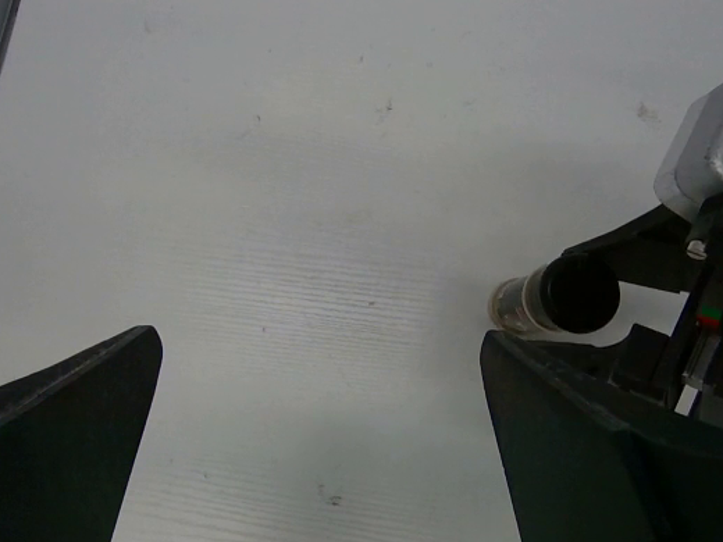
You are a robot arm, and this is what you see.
1. Does the camera see the point at (x=235, y=462) from a shorter distance than the point at (x=467, y=68)?
a. No
b. Yes
b
2. i need the depth for the point at (x=82, y=214)
a. 37.1 centimeters
b. 22.8 centimeters
a
3. What is the depth value of the point at (x=552, y=467)?
a. 10.3 centimeters
b. 5.2 centimeters
a
4. Estimate depth: the point at (x=356, y=163).
a. 38.9 centimeters
b. 81.2 centimeters
a
